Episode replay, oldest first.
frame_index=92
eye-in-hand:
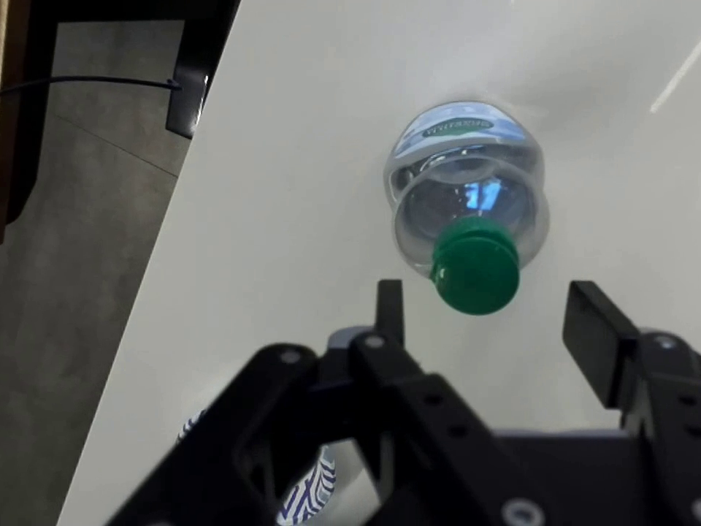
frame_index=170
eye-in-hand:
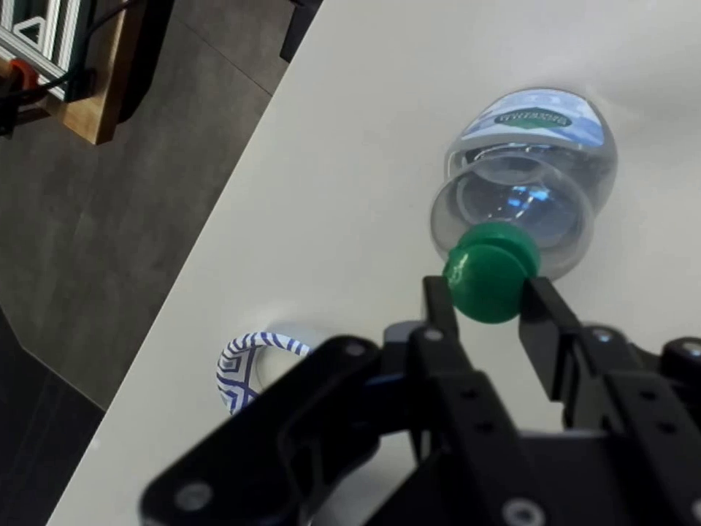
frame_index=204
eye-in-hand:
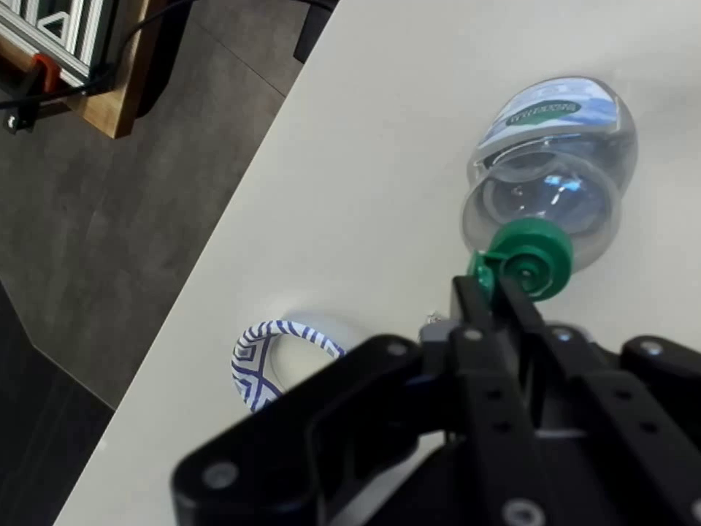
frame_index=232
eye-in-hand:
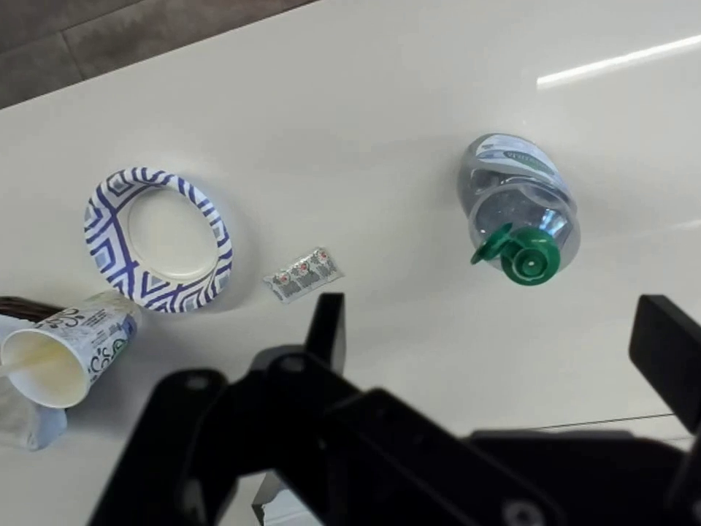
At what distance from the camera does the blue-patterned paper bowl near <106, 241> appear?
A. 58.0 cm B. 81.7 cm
A.

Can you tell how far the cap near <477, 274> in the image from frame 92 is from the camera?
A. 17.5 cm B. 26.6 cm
A.

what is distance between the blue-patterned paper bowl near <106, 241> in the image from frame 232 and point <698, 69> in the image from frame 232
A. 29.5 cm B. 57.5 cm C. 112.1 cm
B.

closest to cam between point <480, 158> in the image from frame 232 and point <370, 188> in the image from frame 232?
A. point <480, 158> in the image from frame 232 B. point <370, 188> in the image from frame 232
A.

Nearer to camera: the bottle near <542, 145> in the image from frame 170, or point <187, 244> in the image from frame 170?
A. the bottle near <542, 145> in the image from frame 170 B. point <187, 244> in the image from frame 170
A.

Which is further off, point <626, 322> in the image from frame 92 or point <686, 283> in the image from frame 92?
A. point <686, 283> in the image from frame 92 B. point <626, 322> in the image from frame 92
A.

